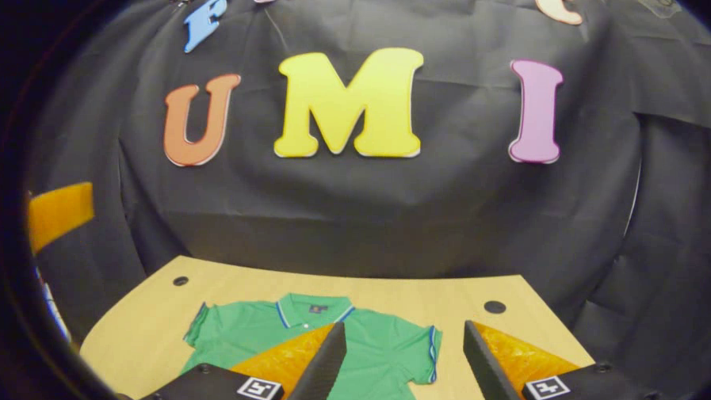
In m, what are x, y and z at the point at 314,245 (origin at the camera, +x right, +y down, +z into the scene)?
(-0.108, 0.132, 0.642)

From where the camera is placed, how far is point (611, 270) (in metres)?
0.458

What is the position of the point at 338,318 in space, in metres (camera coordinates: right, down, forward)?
(-0.046, 0.278, 0.480)

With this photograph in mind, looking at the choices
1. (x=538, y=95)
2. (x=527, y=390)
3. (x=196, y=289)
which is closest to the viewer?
(x=527, y=390)

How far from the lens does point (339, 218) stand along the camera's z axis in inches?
23.96

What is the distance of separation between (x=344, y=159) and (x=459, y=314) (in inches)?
18.55

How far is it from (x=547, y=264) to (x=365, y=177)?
1.912 feet

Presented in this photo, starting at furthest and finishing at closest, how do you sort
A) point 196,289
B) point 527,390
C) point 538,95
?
point 196,289 → point 538,95 → point 527,390

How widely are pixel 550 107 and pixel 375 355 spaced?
72.7cm

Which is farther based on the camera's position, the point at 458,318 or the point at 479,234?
the point at 479,234

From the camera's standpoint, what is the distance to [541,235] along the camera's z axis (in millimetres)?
541

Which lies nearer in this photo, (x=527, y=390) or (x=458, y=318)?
(x=527, y=390)

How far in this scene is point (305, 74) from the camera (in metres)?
0.553

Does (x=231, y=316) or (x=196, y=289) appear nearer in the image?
(x=231, y=316)

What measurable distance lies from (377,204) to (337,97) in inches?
11.97

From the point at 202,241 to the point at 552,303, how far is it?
3.743 ft

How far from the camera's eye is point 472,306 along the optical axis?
0.490 m

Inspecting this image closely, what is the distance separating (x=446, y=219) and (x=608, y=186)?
1.682 feet

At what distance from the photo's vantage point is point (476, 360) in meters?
0.091

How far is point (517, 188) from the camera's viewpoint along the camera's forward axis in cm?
52.1

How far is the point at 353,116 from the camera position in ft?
1.819

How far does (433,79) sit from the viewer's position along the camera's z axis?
50.5 cm

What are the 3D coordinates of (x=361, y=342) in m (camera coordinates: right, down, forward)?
(-0.001, 0.297, 0.404)
